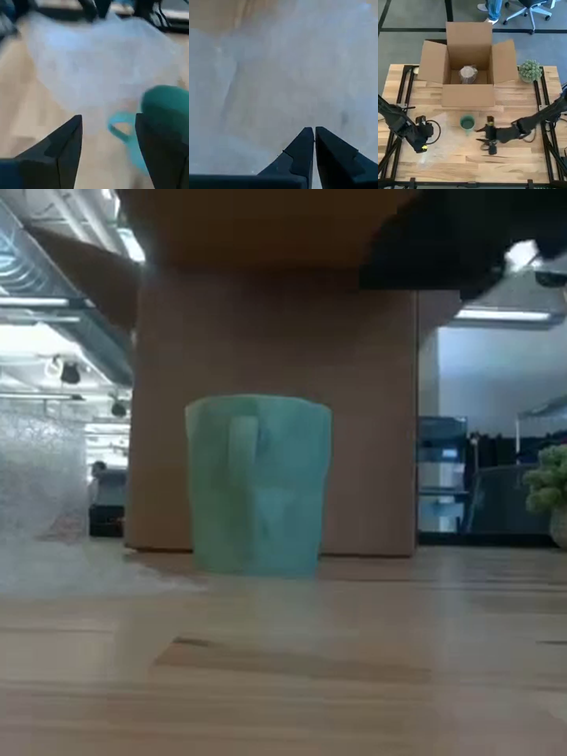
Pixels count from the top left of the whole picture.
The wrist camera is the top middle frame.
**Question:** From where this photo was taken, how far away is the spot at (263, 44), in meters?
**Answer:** 0.209

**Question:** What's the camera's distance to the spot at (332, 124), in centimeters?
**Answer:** 20.1

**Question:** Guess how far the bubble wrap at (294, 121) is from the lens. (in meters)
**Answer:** 0.201

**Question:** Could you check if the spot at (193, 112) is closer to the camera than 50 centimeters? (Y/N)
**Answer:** Y

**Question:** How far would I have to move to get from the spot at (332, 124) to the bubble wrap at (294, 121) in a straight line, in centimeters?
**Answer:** 4.0

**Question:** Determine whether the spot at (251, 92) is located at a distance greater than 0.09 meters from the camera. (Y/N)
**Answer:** Y

